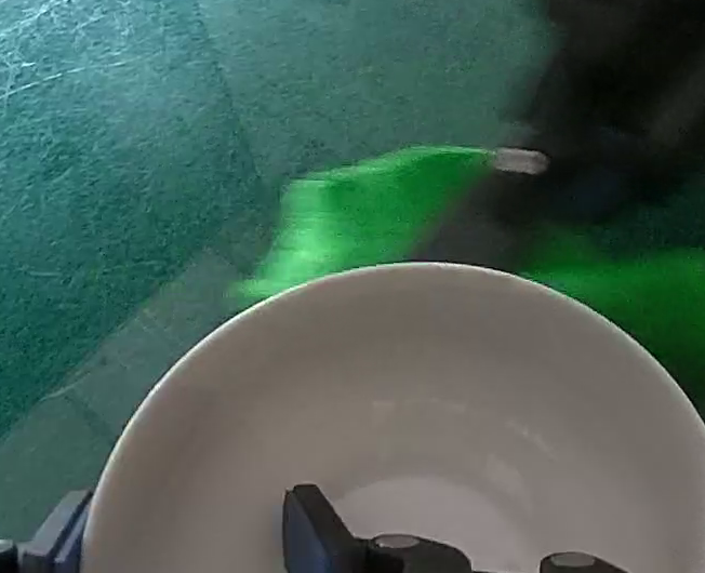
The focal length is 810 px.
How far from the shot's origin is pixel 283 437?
0.136 meters

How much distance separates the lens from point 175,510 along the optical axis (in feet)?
0.411

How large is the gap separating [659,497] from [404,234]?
0.075 metres

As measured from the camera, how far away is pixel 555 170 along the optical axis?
162mm

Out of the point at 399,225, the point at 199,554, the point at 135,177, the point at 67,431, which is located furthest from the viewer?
the point at 135,177

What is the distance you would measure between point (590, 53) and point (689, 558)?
0.294ft

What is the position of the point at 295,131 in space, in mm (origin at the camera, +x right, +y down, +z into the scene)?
(-16, -46, 236)

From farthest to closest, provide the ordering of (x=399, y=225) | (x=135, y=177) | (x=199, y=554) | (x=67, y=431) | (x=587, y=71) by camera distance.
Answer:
(x=135, y=177) → (x=67, y=431) → (x=399, y=225) → (x=587, y=71) → (x=199, y=554)

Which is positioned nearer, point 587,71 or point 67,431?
point 587,71

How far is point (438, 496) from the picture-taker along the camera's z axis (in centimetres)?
14.0

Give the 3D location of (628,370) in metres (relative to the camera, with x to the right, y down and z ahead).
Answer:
(0.047, 0.013, 0.130)

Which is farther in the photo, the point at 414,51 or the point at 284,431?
the point at 414,51

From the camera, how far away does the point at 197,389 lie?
0.132 meters

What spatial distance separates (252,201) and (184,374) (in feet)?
0.333

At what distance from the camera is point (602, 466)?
0.132 metres

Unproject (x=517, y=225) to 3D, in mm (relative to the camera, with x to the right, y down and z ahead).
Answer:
(34, -12, 162)

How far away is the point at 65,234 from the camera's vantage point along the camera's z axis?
223 mm

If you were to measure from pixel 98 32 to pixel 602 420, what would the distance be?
214 millimetres

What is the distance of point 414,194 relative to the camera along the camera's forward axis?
170mm

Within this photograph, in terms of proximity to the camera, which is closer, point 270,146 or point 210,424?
point 210,424

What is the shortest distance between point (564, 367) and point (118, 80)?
179 mm

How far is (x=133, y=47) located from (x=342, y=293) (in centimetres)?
16.1

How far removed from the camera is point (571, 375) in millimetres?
135
